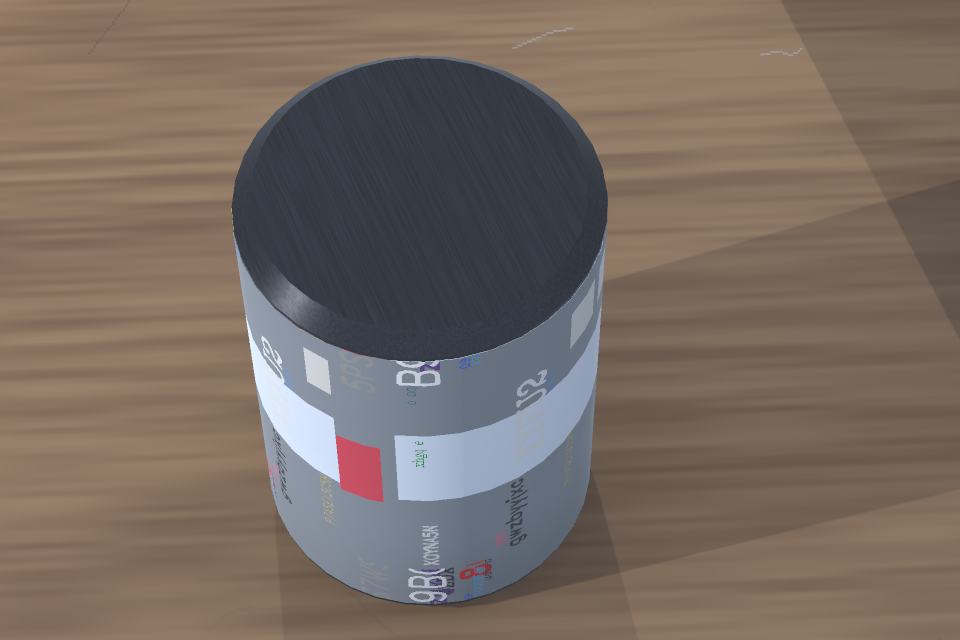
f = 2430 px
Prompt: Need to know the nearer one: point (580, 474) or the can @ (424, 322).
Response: the can @ (424, 322)

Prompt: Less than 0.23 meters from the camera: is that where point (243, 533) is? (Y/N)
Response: N

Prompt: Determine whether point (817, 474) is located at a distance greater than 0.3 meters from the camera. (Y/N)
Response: Y

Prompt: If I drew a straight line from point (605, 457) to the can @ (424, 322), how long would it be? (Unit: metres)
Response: 0.122 meters

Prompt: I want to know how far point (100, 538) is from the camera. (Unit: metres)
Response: 0.557 meters

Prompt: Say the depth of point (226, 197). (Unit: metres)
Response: 0.611 meters

